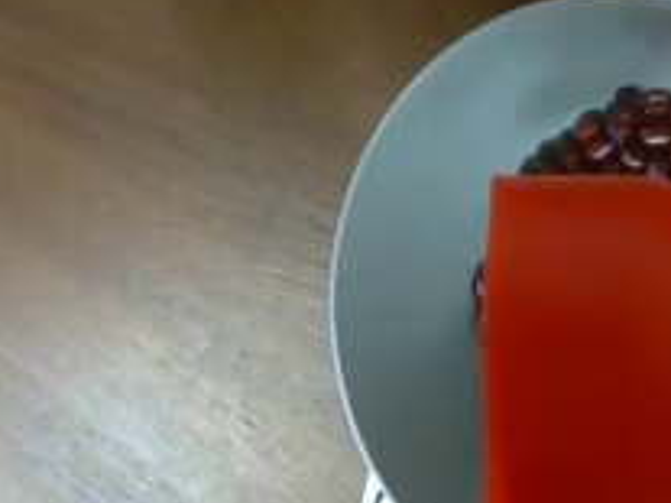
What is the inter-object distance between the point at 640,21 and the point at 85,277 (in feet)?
0.926

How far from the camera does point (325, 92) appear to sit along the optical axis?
340mm

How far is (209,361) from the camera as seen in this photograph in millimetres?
381

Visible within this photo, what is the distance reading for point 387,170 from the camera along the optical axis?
0.223 m

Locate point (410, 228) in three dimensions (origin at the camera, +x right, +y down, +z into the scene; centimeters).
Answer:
(1.7, -0.5, 23.3)

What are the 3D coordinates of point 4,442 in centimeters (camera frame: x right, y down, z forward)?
(-13.5, 8.0, 46.4)

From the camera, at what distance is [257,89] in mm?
360

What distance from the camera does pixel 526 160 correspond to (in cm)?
23.6

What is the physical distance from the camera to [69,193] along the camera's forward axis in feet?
1.405

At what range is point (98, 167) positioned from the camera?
41.6 centimetres

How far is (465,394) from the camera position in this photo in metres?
0.243

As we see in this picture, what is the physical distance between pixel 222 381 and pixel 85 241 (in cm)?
8.6

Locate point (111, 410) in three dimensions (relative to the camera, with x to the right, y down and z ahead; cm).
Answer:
(-8.3, 6.1, 41.7)

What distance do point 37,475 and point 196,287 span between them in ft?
0.414

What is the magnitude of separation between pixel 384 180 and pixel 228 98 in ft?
0.514

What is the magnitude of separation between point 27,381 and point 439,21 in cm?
24.2

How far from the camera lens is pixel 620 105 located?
0.717 ft
